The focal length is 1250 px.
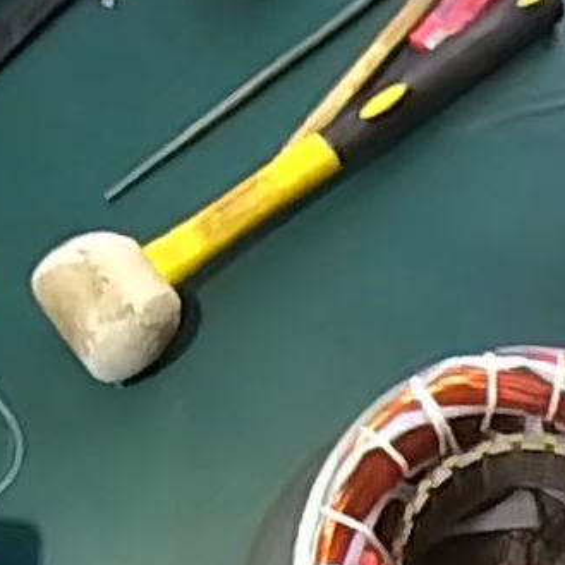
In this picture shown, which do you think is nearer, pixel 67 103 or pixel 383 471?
pixel 383 471

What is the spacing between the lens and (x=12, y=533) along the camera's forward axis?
571 mm

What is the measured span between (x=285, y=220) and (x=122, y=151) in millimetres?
101

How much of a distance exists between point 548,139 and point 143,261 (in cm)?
20.1

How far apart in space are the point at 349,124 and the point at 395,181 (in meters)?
0.035

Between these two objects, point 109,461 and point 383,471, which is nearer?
point 383,471

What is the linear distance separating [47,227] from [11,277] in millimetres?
30

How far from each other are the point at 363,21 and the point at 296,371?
0.618 feet

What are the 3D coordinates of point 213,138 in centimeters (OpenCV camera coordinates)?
(-3.4, -7.3, 63.5)

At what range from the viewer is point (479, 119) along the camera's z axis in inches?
23.25

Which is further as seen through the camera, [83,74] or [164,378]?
[83,74]

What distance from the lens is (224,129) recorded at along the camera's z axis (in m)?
0.636

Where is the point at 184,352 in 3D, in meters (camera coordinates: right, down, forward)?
(-0.045, 0.032, 0.583)

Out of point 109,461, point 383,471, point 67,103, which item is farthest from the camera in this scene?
point 67,103

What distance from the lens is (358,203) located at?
0.590 m

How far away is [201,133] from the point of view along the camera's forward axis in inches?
25.00

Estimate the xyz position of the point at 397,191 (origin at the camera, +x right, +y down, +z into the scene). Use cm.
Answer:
(5.5, -4.3, 59.1)

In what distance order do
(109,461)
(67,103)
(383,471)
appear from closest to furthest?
(383,471) < (109,461) < (67,103)

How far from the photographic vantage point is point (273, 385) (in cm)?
58.3

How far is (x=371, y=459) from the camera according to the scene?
387 mm

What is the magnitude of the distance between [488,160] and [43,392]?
0.234m

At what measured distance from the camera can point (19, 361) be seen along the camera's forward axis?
1.948ft

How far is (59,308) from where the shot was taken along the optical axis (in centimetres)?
55.8
